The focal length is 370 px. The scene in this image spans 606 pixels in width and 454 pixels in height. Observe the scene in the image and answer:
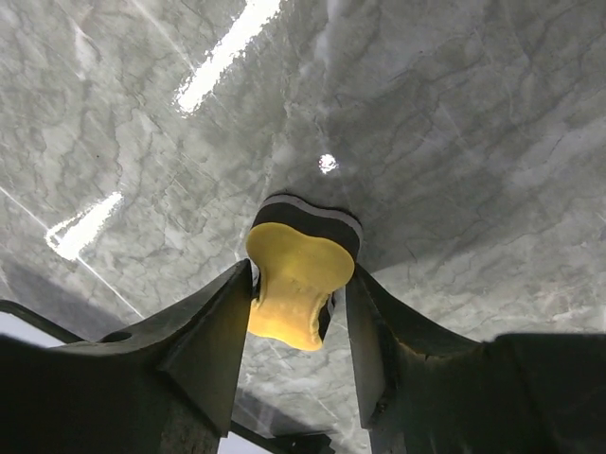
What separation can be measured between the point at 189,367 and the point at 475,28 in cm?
9.7

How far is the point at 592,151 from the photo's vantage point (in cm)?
9.7

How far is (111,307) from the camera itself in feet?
0.727

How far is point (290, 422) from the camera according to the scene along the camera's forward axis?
0.287 metres

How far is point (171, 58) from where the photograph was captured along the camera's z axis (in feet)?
0.345

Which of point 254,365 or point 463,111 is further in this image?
point 254,365

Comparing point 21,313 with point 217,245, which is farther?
point 21,313

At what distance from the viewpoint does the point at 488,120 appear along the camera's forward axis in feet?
0.319

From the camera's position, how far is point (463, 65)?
9.0 centimetres

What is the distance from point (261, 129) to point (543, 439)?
103 mm

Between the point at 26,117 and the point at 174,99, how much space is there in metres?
0.064

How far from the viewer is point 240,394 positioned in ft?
0.887

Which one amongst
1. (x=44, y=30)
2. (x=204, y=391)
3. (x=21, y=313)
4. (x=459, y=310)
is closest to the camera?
(x=204, y=391)

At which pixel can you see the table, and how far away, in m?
(454, 113), 0.098 m

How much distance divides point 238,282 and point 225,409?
0.039 m

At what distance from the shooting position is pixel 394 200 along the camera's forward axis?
12.1cm

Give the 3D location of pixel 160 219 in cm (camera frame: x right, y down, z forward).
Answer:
(-6.3, -0.2, 15.5)

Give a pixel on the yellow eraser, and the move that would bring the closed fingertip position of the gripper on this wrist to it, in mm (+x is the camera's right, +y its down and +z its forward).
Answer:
(292, 288), offset (-1, 5, -14)

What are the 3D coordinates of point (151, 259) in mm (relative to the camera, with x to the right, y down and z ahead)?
(-77, 17, 177)
